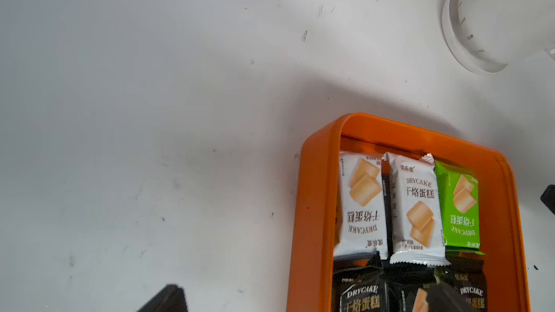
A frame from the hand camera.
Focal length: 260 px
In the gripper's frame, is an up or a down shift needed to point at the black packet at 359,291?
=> Down.
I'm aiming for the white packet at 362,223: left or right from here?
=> Right.
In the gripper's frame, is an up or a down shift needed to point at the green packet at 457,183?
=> Down.
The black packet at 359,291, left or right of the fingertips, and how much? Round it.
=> 3 centimeters to the right.
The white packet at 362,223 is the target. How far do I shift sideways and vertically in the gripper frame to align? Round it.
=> 4 centimeters to the right, 4 centimeters down.
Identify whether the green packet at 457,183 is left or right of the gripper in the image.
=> Right.
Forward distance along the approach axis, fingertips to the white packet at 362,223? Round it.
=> 8 centimeters.
